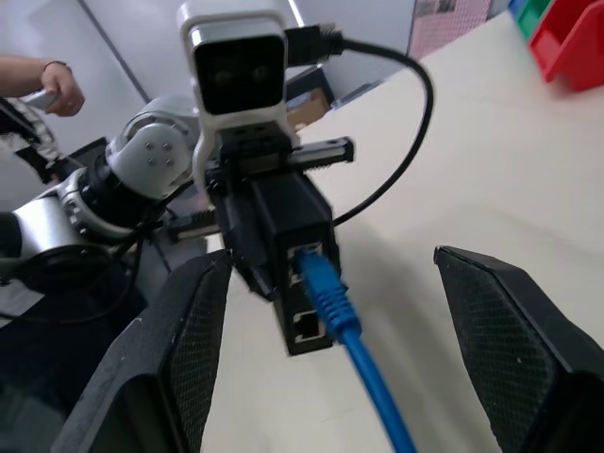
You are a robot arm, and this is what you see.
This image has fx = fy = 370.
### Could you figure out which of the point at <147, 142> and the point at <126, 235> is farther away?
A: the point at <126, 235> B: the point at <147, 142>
A

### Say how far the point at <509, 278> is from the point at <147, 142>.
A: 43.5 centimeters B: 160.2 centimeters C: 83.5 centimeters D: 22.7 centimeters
D

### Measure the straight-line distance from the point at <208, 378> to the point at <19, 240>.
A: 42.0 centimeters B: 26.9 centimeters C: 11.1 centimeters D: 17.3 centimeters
B

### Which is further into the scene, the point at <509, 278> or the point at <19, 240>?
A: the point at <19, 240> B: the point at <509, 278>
A

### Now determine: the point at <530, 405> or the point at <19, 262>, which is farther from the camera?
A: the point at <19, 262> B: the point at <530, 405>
A

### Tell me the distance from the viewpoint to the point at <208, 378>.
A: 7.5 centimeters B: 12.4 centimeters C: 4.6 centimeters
A

